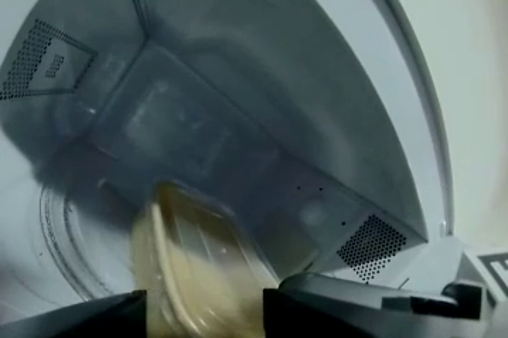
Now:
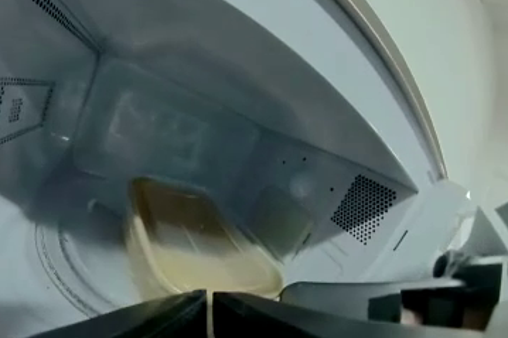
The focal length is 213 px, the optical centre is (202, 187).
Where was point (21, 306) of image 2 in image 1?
[9, 266]
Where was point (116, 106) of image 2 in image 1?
[149, 94]
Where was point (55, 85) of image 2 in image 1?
[97, 56]
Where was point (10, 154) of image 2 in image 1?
[36, 110]
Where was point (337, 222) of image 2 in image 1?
[342, 257]
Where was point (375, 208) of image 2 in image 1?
[383, 250]
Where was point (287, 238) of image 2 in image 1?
[289, 263]
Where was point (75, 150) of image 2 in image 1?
[96, 126]
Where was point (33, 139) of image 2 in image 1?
[61, 102]
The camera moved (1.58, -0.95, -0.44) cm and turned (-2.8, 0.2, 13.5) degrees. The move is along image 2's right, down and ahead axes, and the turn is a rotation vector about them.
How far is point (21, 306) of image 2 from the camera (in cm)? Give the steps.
In image 1: (9, 266)
Lens distortion: too large to triangulate
Estimated depth ≈ 9.9 cm
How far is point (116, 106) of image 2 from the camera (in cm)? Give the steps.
In image 1: (149, 94)
Lens distortion: too large to triangulate
Estimated depth ≈ 28.8 cm
